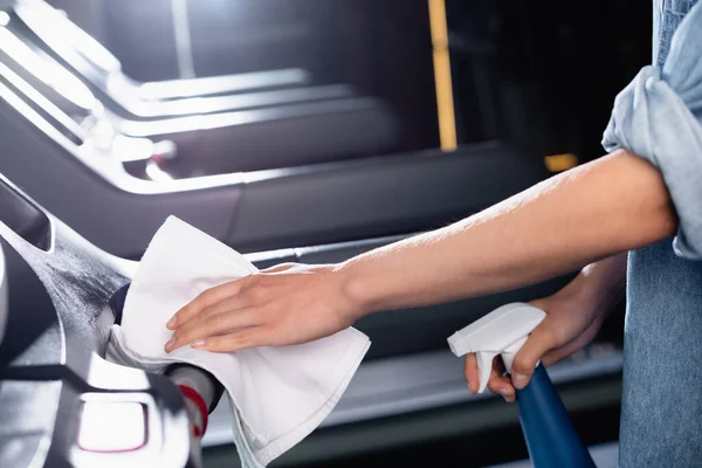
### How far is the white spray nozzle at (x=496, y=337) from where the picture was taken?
Somewhere near 1.42 m.

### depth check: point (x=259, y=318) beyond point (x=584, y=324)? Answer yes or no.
No.

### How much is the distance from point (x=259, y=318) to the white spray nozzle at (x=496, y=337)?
My estimate is 0.25 m.

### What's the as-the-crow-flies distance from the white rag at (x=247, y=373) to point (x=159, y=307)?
0.11 m

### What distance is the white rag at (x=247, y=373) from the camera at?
The camera is 1.33 m from the white rag at (x=247, y=373).

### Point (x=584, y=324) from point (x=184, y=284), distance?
Approximately 0.46 m.

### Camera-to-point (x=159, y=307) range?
Around 1.34 m.

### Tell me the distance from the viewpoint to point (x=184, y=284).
I'd say 1.35 m.

